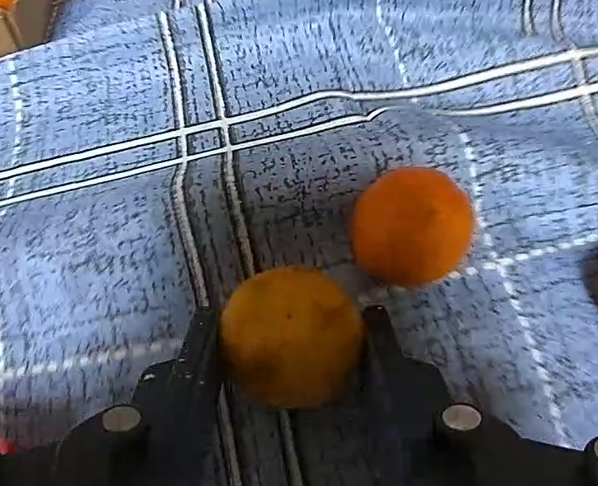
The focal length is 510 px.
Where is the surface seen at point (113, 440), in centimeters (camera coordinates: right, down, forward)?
(-3.0, 3.3, 7.5)

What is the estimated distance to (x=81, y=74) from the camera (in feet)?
0.607

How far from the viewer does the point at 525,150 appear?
0.477 feet

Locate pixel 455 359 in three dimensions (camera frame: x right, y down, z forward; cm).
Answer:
(4.3, 3.3, 13.3)

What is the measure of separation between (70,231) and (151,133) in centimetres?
5.3

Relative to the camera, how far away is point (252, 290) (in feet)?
0.372

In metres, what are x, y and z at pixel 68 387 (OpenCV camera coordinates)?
(-0.067, 0.044, 0.133)

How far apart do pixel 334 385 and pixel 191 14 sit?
0.490 feet

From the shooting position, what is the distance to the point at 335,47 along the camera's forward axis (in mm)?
188

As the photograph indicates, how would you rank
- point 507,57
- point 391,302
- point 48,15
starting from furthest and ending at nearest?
1. point 48,15
2. point 507,57
3. point 391,302

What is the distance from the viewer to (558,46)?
17.7 centimetres

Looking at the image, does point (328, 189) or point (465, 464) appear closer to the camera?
point (465, 464)

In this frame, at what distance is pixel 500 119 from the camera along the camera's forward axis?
0.169 metres

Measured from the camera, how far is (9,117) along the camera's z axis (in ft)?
0.599

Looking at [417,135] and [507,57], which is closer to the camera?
[417,135]

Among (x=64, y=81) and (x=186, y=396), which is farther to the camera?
(x=64, y=81)

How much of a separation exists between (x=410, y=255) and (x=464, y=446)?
2.40 inches

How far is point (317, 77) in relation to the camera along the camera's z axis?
18.3 cm

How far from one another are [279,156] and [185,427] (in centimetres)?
9.1

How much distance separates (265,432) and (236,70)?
13.4 cm

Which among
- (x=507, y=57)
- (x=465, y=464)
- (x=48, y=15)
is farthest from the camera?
(x=48, y=15)

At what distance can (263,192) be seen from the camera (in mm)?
146

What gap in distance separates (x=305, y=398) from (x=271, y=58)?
0.134 meters
